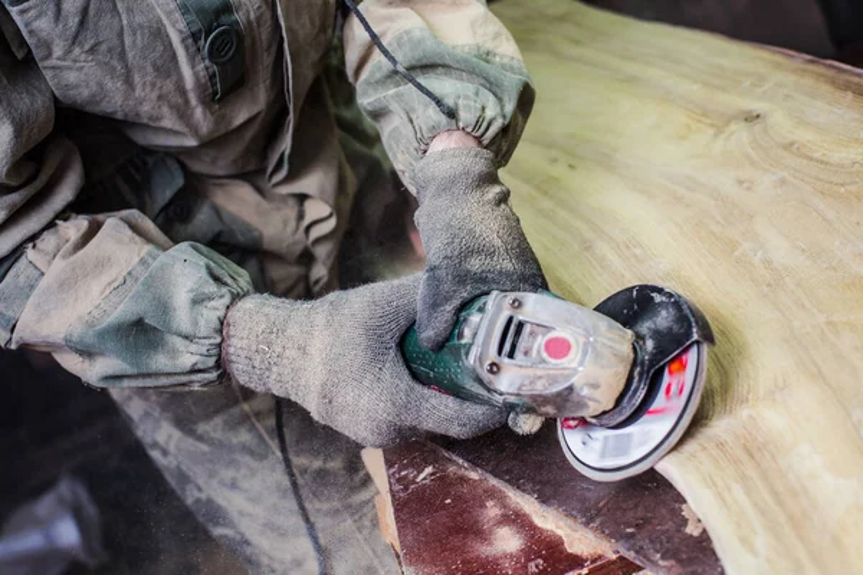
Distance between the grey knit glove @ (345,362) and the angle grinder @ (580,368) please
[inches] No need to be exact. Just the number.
9
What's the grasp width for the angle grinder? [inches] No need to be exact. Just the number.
4
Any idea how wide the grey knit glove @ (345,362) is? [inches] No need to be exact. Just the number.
5
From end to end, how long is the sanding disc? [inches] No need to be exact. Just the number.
5
